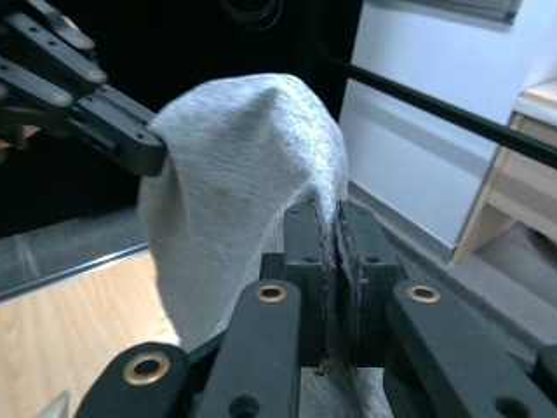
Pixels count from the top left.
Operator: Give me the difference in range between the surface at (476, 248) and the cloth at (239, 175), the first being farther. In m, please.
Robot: by 1.45 m
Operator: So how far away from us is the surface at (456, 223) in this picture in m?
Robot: Around 1.46 m.
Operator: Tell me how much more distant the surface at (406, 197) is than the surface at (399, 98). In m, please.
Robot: My estimate is 0.48 m.
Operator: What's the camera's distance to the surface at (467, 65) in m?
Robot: 1.23 m, roughly.
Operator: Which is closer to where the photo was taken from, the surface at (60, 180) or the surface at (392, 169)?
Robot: The surface at (60, 180) is nearer the lens.
